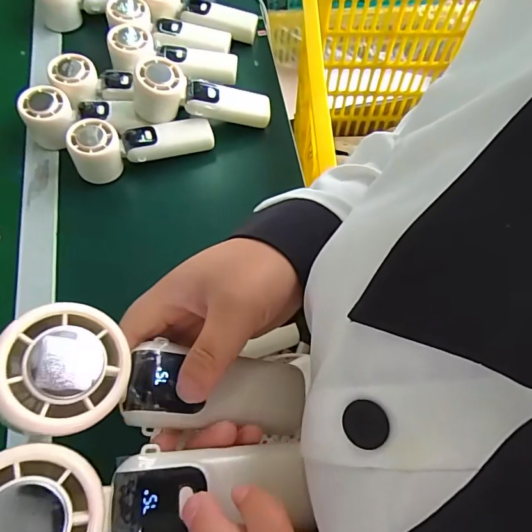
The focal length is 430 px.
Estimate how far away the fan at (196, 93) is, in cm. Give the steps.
Edge pixels: (134, 92), (268, 97)
Real span ≈ 16.7 cm
Span in pixels = √((268 − 134)² + (97 − 92)²) = 134 px
Depth = focal length × real span / span in pixels = 430 × 16.7 / 134 = 53.6 cm
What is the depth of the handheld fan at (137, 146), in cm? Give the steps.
Edge pixels: (66, 146), (214, 146)
Real span ≈ 18.1 cm
Span in pixels = 214 − 66 = 148 px
Depth = focal length × real span / span in pixels = 430 × 18.1 / 148 = 52.6 cm
